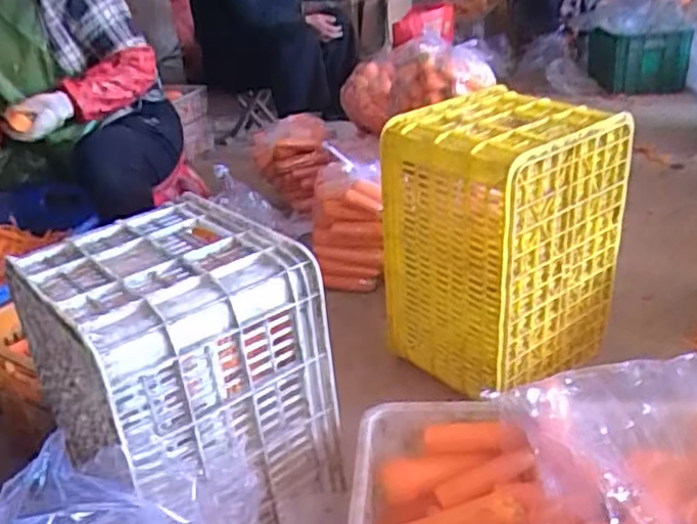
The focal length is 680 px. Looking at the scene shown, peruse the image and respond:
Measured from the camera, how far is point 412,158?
1208mm

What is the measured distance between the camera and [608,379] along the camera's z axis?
71.0cm

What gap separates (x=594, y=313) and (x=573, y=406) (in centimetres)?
72.7

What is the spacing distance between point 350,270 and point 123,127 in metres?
0.648

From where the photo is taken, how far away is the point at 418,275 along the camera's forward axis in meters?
1.317

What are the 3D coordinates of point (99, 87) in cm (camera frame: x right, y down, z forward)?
(-60.5, -42.4, 166.4)

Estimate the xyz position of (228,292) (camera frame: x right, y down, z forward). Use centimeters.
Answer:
(-13.6, 3.4, 77.4)

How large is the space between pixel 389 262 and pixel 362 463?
61.2 cm

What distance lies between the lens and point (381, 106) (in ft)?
6.386

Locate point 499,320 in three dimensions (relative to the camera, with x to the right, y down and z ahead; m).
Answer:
(0.263, 0.103, 1.196)

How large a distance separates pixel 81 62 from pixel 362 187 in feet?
2.601

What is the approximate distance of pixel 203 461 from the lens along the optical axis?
759 millimetres

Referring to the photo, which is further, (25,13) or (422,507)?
(25,13)

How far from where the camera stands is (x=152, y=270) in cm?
81.7

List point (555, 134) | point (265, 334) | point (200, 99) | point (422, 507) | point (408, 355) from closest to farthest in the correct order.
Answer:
point (265, 334), point (422, 507), point (555, 134), point (408, 355), point (200, 99)

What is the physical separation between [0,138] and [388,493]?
1378mm

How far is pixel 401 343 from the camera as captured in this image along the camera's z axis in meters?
1.475

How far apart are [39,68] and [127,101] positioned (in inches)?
12.49

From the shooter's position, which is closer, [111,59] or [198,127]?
[111,59]

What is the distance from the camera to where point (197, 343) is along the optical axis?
741 millimetres

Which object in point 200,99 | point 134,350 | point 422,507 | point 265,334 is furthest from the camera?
point 200,99

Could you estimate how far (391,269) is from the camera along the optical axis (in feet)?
4.551

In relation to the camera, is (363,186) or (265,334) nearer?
(265,334)
